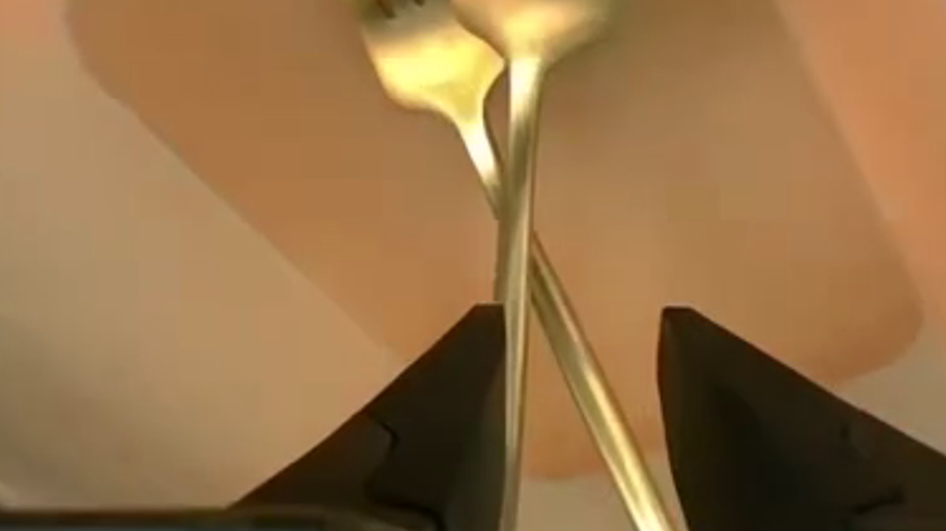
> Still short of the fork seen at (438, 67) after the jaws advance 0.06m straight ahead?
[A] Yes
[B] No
B
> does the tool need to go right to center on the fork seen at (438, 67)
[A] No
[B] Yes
A
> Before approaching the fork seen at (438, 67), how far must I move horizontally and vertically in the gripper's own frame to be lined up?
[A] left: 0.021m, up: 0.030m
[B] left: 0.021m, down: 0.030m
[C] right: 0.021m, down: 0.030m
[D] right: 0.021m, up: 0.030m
A
